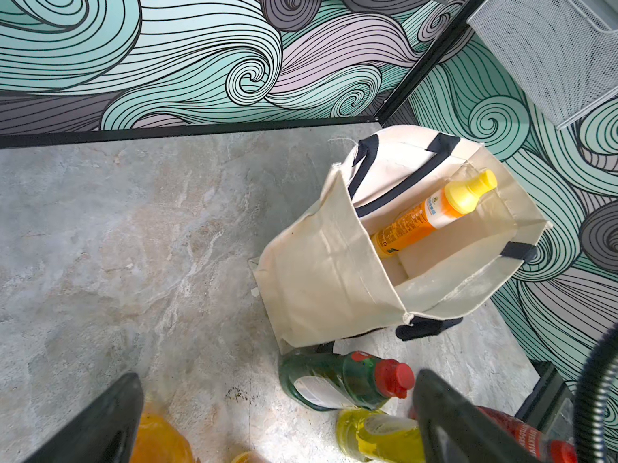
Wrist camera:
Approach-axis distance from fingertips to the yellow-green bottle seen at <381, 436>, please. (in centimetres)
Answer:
12.0cm in the pointing direction.
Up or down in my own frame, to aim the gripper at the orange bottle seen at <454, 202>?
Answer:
The gripper should go down.
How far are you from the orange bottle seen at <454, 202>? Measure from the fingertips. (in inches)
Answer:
17.6in.
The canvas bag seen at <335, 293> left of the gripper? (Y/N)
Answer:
N
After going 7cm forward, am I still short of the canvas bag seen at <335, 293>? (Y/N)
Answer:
Y
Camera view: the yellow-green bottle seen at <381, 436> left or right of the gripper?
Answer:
For the yellow-green bottle seen at <381, 436>, it's right.
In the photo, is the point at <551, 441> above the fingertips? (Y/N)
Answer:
N.
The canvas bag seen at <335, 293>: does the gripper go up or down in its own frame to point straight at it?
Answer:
It's down.
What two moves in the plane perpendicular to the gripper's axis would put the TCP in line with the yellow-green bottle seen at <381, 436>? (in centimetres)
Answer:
It's 12.3cm right and 26.8cm down.
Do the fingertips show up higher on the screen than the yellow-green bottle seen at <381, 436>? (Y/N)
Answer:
Y.
